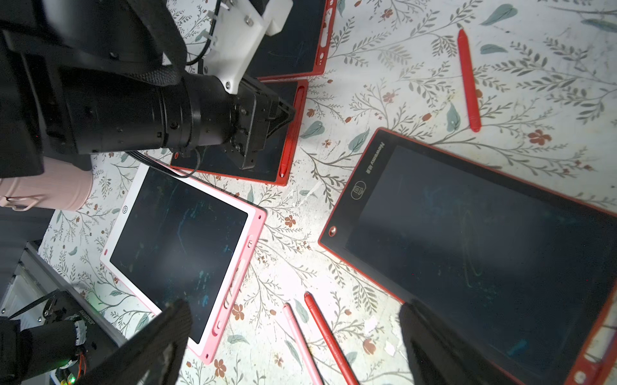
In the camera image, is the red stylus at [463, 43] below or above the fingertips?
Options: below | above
above
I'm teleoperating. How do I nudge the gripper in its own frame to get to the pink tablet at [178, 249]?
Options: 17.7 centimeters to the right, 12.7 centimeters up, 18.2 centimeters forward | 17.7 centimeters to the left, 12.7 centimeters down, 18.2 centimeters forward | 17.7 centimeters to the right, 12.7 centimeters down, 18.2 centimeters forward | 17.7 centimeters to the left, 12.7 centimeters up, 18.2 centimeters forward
17.7 centimeters to the left, 12.7 centimeters down, 18.2 centimeters forward
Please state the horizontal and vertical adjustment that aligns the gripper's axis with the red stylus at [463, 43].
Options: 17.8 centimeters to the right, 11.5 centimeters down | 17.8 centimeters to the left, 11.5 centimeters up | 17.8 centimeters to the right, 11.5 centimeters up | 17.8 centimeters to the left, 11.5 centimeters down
17.8 centimeters to the right, 11.5 centimeters up
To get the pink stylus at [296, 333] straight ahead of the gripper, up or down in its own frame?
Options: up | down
down
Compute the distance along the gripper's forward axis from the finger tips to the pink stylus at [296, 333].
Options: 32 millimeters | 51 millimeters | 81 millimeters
81 millimeters
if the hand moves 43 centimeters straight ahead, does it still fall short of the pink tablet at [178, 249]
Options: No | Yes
No
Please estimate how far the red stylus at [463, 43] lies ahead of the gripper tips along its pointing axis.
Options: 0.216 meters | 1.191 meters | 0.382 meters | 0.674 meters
0.216 meters
